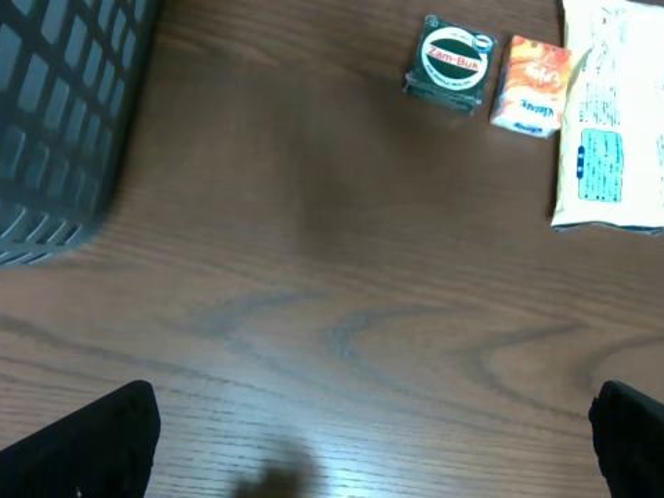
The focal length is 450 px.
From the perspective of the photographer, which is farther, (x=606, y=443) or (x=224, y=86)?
(x=224, y=86)

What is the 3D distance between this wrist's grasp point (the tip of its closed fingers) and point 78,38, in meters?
0.255

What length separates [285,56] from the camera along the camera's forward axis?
37.8 cm

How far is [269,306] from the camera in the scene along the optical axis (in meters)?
0.350

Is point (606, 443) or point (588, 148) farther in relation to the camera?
point (588, 148)

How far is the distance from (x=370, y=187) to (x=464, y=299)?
11.8 cm

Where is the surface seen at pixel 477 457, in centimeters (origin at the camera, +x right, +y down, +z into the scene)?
(11.4, 16.2, 33.8)

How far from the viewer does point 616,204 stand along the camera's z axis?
333 millimetres

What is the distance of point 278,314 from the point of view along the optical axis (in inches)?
13.75

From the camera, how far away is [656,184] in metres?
0.333

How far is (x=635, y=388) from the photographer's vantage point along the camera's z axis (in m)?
0.348

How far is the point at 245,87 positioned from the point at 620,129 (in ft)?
1.004

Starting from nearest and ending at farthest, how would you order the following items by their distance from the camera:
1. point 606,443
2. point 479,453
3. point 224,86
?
point 606,443
point 479,453
point 224,86

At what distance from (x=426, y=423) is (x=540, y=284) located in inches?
5.75

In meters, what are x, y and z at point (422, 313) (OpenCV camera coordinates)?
(0.072, 0.051, 0.352)

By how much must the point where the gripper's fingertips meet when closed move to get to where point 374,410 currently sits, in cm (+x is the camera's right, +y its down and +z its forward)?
(2.5, 9.0, 24.7)

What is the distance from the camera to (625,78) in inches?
13.75

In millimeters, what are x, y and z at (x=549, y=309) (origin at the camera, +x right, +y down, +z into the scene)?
(180, 50, 355)

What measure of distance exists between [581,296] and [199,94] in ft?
1.163

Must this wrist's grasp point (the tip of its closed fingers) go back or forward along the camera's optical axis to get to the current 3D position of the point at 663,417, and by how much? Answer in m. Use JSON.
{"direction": "back", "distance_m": 0.025}

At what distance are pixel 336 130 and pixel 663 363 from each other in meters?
0.336

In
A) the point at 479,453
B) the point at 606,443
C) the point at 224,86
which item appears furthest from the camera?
the point at 224,86

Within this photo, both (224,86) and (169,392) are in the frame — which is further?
(224,86)

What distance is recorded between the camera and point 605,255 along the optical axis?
0.362 m

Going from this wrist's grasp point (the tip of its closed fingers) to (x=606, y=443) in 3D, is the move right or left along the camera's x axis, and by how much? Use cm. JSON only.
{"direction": "right", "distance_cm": 4.7}

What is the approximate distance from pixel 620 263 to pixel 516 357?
12.4cm

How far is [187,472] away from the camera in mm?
333
